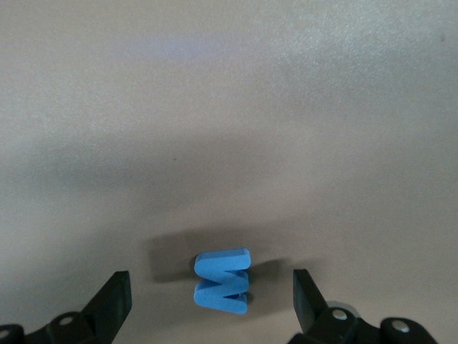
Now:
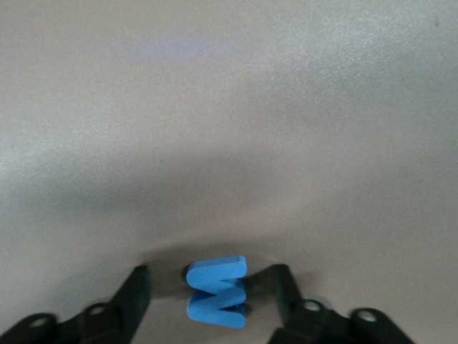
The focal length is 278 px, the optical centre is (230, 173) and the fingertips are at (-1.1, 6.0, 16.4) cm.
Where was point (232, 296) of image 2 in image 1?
[236, 285]
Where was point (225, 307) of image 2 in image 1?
[228, 295]
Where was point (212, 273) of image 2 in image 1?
[218, 264]
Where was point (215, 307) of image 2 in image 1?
[219, 295]
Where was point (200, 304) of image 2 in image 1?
[205, 291]
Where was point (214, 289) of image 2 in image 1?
[219, 279]
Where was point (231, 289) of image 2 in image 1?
[235, 279]
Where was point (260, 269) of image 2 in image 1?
[263, 260]
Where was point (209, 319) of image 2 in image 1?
[213, 305]
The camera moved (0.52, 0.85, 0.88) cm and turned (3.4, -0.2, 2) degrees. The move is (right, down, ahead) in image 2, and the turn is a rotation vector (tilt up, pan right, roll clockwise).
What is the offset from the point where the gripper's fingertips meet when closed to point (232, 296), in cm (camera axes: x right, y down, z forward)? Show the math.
Same point in image 1: (236, 285)
Lens distortion: small
Without the rotation = (236, 285) rotated by (-3.4, 0.2, -2) degrees = (241, 304)
Parallax in x = 241 - 232 = 9 px, too small to triangulate
Estimated depth ≈ 14.5 cm
Right of the camera = (x - centre x) · depth / focal length = (232 - 230) · 14.5 / 278 = 0.1 cm
Down from the camera = (y - centre y) · depth / focal length = (296 - 173) · 14.5 / 278 = 6.4 cm
From the fingertips = (right, down, depth) - fingertips = (0.1, 6.4, 14.5) - (-1.1, 6.0, 16.4) = (1.2, 0.4, -1.9) cm
Is that point where the fingertips would close? yes
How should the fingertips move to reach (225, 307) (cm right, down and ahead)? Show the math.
Same point in image 1: (228, 295)
Lens distortion: small
Without the rotation = (228, 295) rotated by (-3.4, 0.2, -2) degrees = (234, 315)
Parallax in x = 234 - 225 = 9 px, too small to triangulate
Estimated depth ≈ 14.6 cm
Right of the camera = (x - centre x) · depth / focal length = (225 - 230) · 14.6 / 278 = -0.3 cm
Down from the camera = (y - centre y) · depth / focal length = (307 - 173) · 14.6 / 278 = 7.0 cm
From the fingertips = (right, down, depth) - fingertips = (-0.3, 7.0, 14.6) - (-1.1, 6.0, 16.4) = (0.8, 1.0, -1.8) cm
Is that point where the fingertips would close? yes
